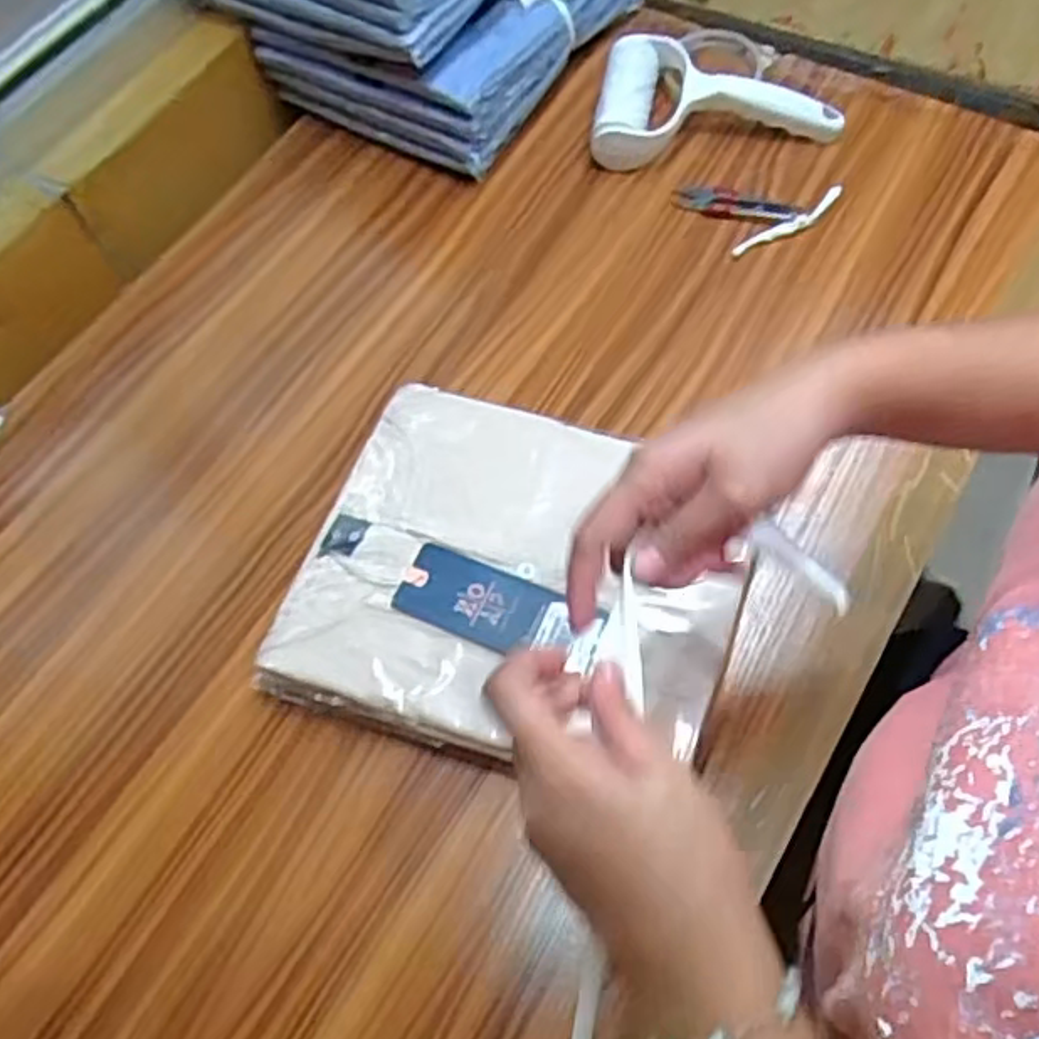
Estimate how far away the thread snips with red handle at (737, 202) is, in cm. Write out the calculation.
Edges: (676, 194), (799, 214)
Real size ≈ 9.6 cm
Apparent size = sqrt((799 - 676)^2 + (214 - 194)^2) = 125 px
Focal length ≈ 930 px
Distance from the camera = focal length * real size / apparent size = 930 * 9.6 / 125 = 71.4 cm
